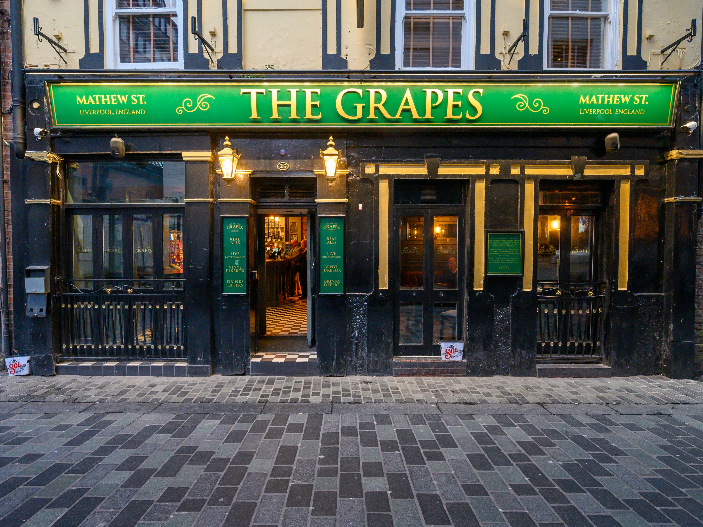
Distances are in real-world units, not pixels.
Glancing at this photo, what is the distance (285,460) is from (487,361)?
382 cm

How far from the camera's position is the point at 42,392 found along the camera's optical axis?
17.8 ft

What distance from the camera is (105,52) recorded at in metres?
6.16

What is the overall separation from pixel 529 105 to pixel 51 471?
291 inches

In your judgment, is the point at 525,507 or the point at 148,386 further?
the point at 148,386

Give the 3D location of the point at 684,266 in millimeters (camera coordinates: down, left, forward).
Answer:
(42, -5250, 6120)

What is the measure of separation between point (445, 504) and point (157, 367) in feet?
16.1

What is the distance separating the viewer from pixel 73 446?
13.0 ft

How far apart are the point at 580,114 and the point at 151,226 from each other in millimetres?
7138

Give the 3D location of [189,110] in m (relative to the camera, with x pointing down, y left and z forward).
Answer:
(-2.37, 2.51, 5.96)

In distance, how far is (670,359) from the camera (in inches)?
241

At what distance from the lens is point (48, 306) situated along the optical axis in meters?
6.18

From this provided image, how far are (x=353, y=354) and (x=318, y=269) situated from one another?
1471 mm

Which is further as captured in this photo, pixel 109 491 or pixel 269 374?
pixel 269 374

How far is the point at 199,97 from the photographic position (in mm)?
5939

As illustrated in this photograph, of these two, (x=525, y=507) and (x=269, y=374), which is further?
(x=269, y=374)

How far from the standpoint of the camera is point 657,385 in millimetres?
5841

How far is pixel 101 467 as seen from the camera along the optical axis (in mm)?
3558

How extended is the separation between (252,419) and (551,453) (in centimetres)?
328

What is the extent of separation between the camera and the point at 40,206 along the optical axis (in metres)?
6.11

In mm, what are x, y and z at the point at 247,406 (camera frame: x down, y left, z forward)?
(1857, 1352, 5017)
